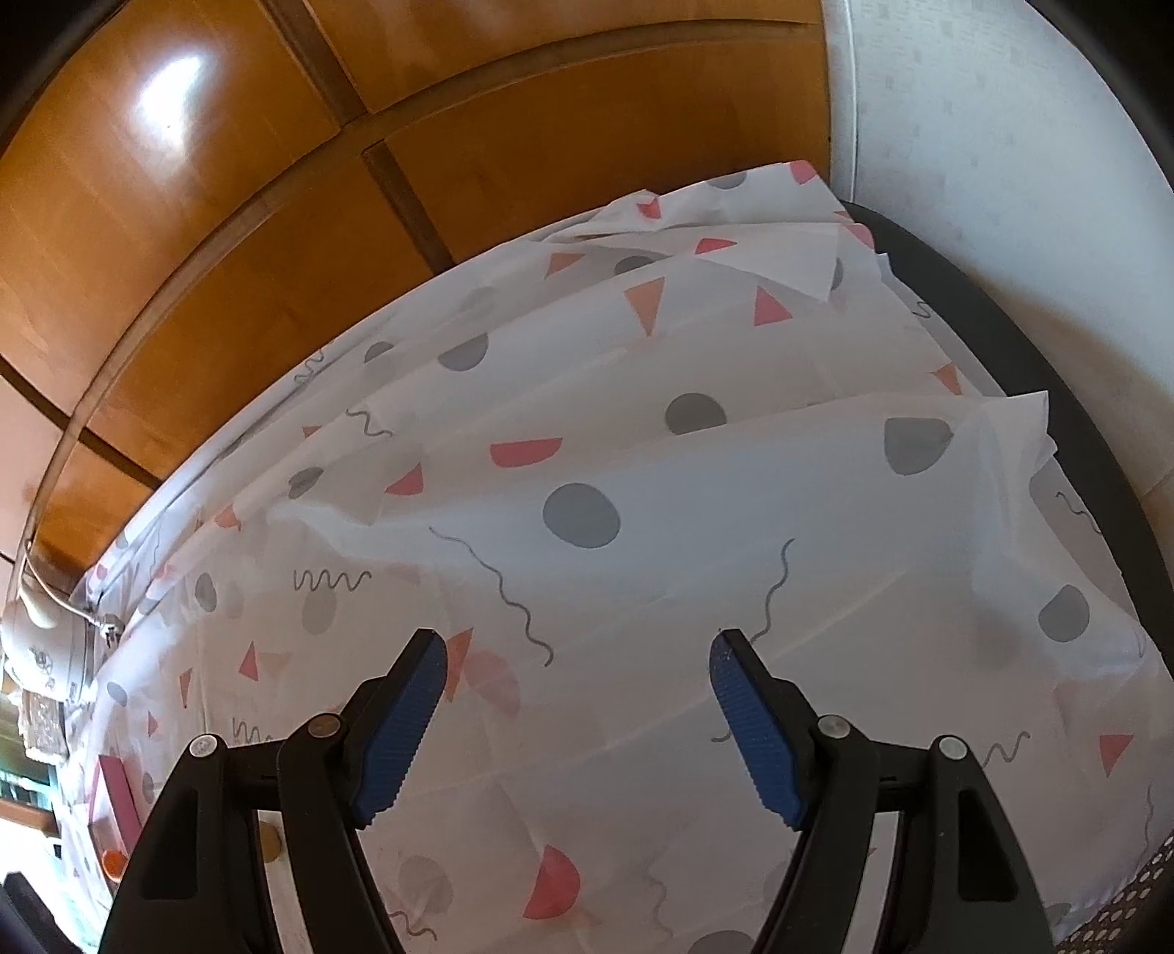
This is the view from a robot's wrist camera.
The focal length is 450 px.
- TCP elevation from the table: 57 millimeters.
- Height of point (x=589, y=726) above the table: 0 millimeters.
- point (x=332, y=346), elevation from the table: 26 millimeters.
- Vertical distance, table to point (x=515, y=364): 22 millimeters.
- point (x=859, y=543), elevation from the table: 16 millimeters.
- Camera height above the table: 185 millimeters.
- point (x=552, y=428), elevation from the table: 0 millimeters.
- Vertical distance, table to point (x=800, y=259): 28 millimeters.
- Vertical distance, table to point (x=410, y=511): 23 millimeters.
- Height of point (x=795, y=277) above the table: 23 millimeters.
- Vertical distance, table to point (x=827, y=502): 30 millimeters.
